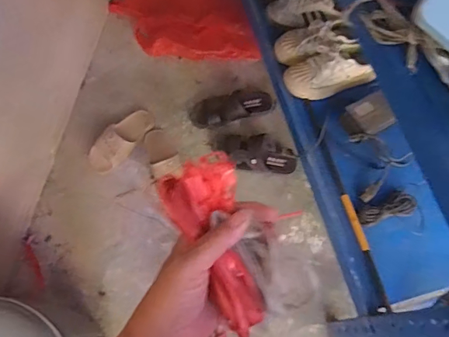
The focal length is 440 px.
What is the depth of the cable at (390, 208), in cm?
97.6
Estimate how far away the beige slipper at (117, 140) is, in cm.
134.7
